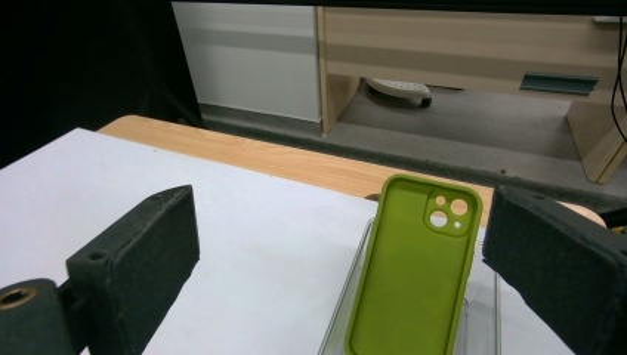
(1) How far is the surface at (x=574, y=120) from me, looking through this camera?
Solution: Roughly 157 cm.
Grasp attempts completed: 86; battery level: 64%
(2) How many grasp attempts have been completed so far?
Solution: So far, 86 grasp attempts have been completed.
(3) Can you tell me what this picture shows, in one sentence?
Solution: A green phone case leans on a clear stand on a white-covered table, with dark gripper fingers on either side and office furniture in the background.
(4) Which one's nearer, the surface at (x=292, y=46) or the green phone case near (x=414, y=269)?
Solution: Pretty sure it's the green phone case near (x=414, y=269).
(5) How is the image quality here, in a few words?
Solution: Slightly grainy, but reasonably clear.
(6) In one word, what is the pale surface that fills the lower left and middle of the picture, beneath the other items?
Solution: Table
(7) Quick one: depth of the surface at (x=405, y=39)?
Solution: Maybe 124 cm.
